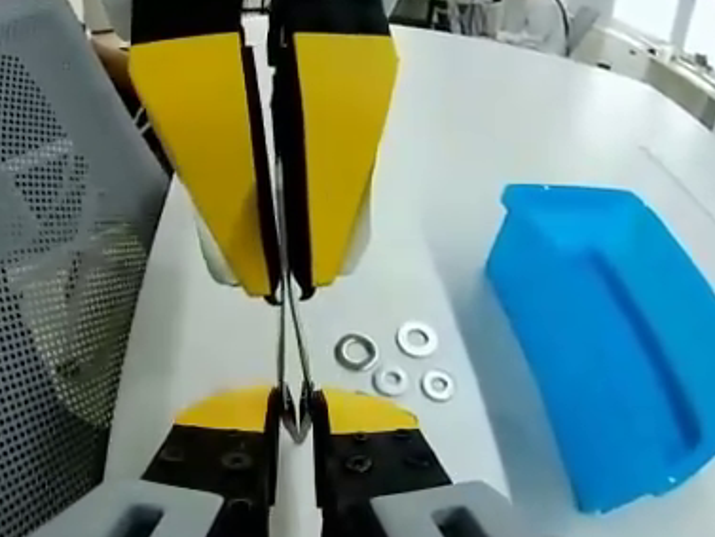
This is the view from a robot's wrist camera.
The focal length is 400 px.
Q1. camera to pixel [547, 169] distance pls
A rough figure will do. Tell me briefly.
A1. Pixel [547, 169] lies at roughly 33 cm from the camera.

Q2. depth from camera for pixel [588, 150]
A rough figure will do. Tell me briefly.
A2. The depth of pixel [588, 150] is 39 cm.

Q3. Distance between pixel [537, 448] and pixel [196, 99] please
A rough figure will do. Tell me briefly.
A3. A straight line from pixel [537, 448] to pixel [196, 99] would be 18 cm long.

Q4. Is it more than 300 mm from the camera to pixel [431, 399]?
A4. No.

